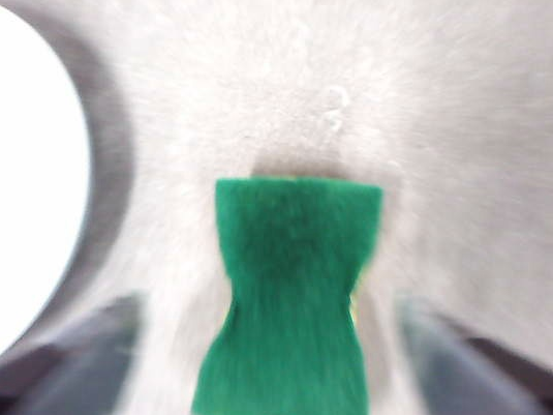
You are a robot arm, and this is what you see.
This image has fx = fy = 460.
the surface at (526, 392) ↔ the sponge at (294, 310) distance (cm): 10.3
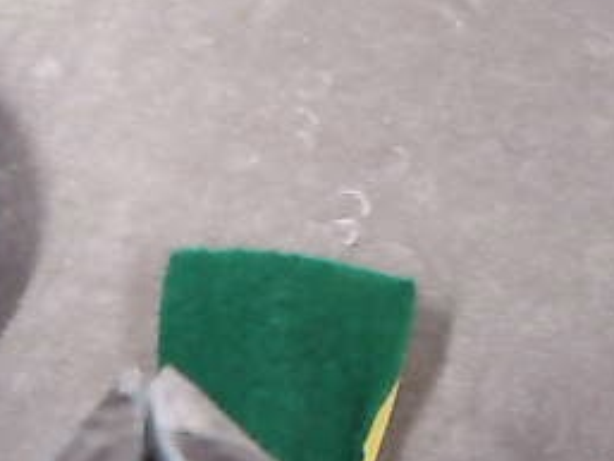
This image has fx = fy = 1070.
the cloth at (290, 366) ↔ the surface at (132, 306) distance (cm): 7.2
